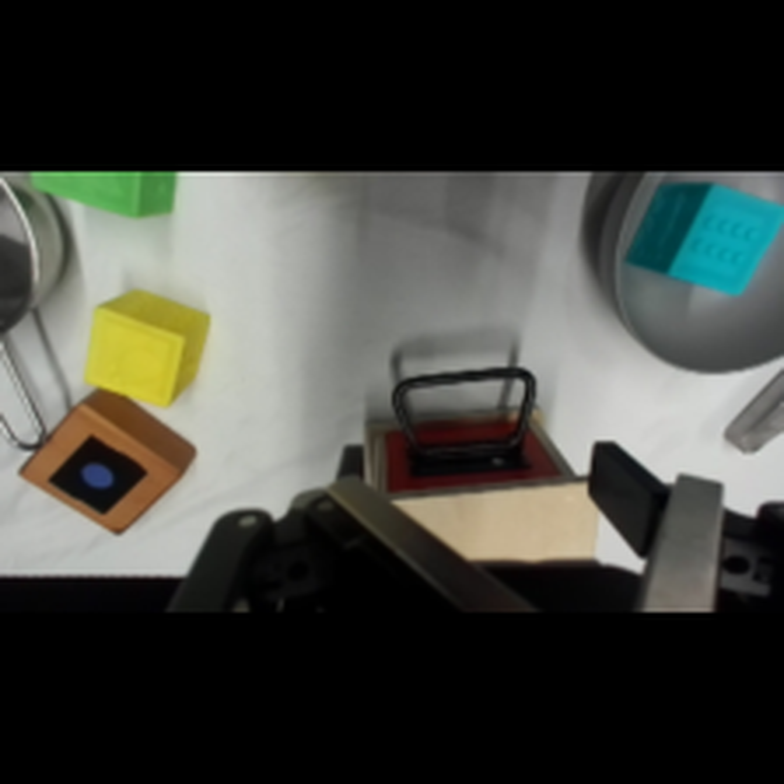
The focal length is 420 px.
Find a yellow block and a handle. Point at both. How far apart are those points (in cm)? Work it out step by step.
Yellow block: pixel (145, 348), depth ≈ 28.1 cm
Handle: pixel (5, 358), depth ≈ 29.3 cm
Offset in the image plane ≈ 10.4 cm
Depth offset = 29.3 − 28.1 = 1.2 cm
Distance = √(offset in the image plane² + depth offset²) = √(10.4² + 1.2²) = 10.5 cm
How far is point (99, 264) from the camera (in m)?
0.31
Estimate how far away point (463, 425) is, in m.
0.37
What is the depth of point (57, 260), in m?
0.29
